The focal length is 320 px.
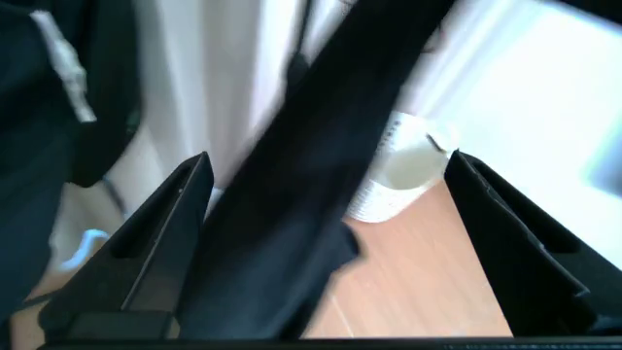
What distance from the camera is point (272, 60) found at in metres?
0.743

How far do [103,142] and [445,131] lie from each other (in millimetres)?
1418

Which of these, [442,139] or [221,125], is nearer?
[221,125]

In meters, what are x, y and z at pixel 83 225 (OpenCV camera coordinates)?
(-0.734, 0.169, 1.024)

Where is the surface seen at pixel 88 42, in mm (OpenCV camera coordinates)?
(-281, -167, 404)

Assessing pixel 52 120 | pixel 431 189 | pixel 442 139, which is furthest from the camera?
pixel 431 189

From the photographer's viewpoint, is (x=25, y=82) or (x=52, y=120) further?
(x=52, y=120)

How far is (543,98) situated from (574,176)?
289mm

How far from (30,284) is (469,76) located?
141.5cm

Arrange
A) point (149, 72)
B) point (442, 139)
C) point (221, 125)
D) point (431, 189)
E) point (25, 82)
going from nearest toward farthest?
point (25, 82) → point (149, 72) → point (221, 125) → point (442, 139) → point (431, 189)

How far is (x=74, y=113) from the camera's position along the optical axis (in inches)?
16.30

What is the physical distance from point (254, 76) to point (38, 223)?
494 millimetres

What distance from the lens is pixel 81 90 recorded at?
404 millimetres

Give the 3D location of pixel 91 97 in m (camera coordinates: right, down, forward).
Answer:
(-0.298, -0.103, 0.433)

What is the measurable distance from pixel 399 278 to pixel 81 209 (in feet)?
3.650

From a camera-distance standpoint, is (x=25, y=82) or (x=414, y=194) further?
(x=414, y=194)

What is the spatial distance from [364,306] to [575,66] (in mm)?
1055

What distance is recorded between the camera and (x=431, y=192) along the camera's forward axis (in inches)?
60.86

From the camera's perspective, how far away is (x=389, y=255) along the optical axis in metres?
1.297

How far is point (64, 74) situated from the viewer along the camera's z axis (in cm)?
37.1

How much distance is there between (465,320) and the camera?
1201mm

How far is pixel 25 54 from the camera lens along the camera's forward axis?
31.5cm

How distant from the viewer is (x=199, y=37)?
669mm
